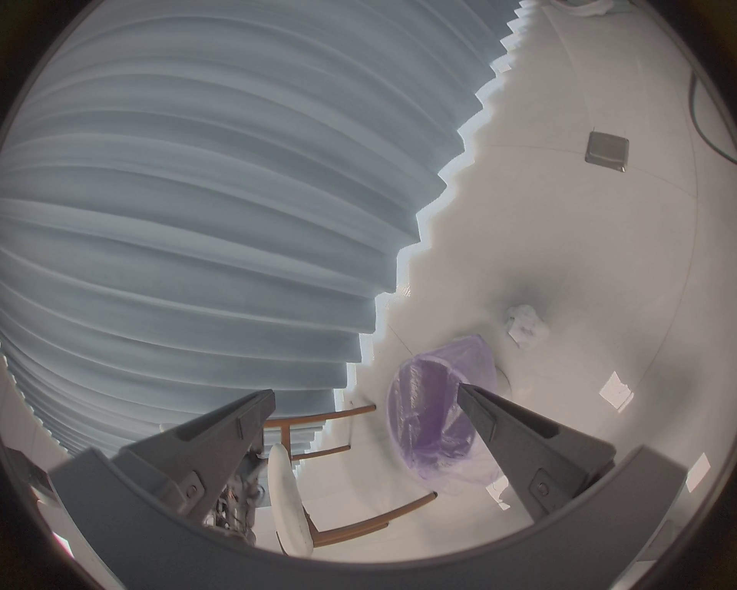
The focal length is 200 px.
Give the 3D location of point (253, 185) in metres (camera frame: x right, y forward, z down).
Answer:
(-0.302, 0.448, -0.290)

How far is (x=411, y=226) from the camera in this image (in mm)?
722

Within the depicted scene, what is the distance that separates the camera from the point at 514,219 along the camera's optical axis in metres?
0.45

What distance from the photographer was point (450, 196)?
25.71 inches

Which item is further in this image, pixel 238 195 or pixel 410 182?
pixel 410 182

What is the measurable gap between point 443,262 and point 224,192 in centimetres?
68.7

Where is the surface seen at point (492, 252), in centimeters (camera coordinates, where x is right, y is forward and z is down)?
(34.9, 49.7, -11.7)

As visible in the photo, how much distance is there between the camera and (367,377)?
0.85 m

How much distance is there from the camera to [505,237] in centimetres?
47.0

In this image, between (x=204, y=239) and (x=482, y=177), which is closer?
(x=204, y=239)

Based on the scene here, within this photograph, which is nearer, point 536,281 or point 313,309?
point 536,281

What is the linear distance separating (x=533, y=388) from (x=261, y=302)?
79.7cm

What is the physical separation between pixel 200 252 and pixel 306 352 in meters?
0.53

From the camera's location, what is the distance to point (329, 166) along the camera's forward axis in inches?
19.49

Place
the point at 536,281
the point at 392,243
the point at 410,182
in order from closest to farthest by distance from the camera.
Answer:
the point at 536,281
the point at 410,182
the point at 392,243

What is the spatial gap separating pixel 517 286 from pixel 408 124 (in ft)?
1.90

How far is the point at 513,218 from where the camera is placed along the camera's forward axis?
45.7 cm

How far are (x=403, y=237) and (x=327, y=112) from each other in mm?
483

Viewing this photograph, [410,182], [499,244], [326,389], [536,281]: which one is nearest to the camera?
[536,281]

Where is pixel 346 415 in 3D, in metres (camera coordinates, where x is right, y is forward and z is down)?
(-0.085, 0.708, 0.470)

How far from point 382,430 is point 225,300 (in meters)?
0.75

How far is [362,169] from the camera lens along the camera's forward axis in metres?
0.54

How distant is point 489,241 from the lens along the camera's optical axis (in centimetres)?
50.8
